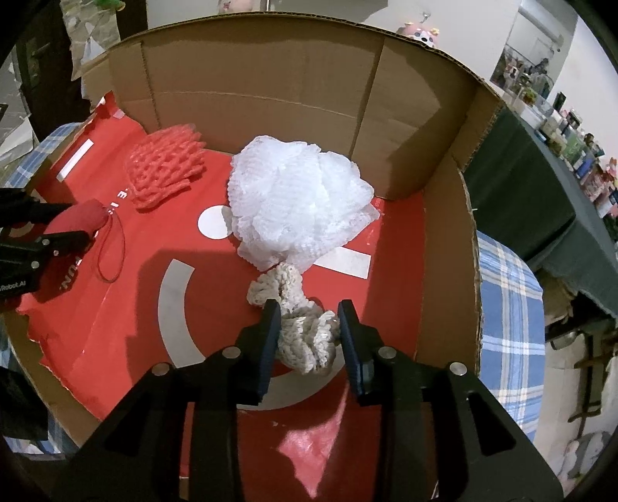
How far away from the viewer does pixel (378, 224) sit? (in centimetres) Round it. 19 centimetres
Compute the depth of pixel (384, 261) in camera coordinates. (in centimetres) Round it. 17 centimetres
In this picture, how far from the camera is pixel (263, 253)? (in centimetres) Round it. 14 centimetres
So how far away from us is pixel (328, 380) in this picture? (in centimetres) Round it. 13 centimetres
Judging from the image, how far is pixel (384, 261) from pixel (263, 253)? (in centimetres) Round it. 9 centimetres
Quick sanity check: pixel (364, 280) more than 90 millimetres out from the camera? yes
